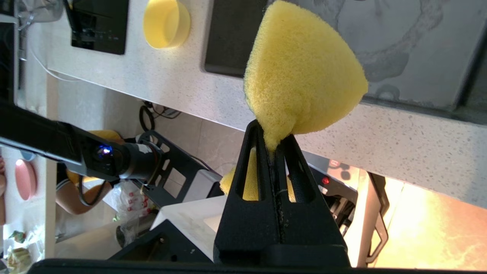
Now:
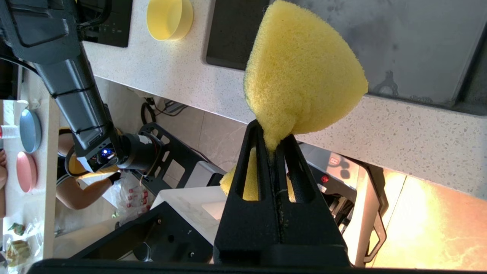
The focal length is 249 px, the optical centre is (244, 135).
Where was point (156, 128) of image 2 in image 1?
[155, 136]
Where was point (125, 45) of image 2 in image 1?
[122, 53]
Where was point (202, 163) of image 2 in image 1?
[202, 172]
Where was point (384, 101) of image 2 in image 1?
[386, 110]
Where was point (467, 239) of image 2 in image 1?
[468, 237]
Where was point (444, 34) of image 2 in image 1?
[445, 38]
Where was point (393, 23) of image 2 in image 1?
[392, 27]
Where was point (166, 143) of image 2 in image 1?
[166, 151]
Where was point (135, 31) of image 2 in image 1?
[131, 38]
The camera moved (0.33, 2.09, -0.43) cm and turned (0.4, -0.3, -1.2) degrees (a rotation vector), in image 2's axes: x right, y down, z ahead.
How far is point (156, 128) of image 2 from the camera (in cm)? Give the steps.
Same point in image 1: (155, 136)
Lens distortion: small
Without the rotation = (155, 136) rotated by (-0.4, 0.3, 1.2) degrees = (156, 136)
Disparity in y = 136 − 128 = 8 px, too small to triangulate
Estimated depth ≈ 67.0 cm
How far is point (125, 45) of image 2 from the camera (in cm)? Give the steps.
Same point in image 1: (122, 53)
Lens distortion: small
Without the rotation = (122, 53) rotated by (-0.4, 0.3, 1.2) degrees = (126, 53)
Disparity in y = 53 − 45 = 8 px, too small to triangulate
Estimated depth ≈ 70.0 cm
